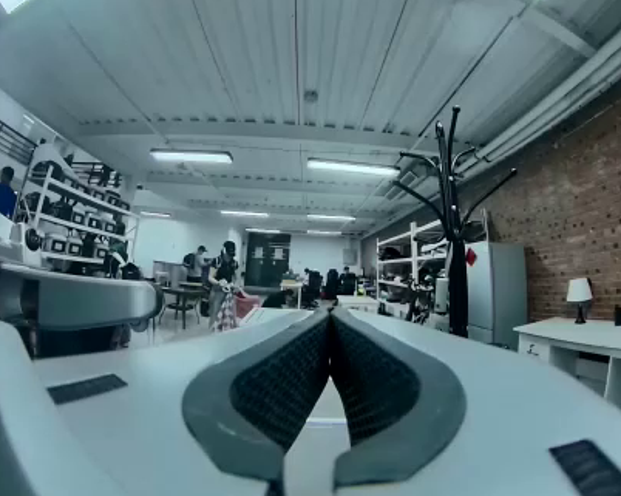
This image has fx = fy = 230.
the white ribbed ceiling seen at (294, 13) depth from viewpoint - 108.6 centimeters
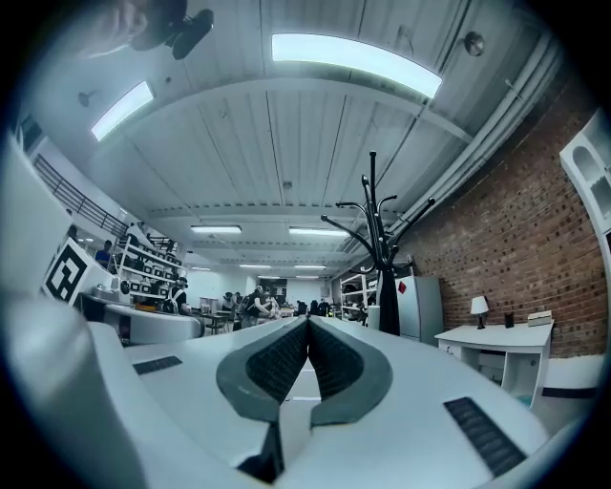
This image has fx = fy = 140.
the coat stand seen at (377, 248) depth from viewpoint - 43.9 centimeters
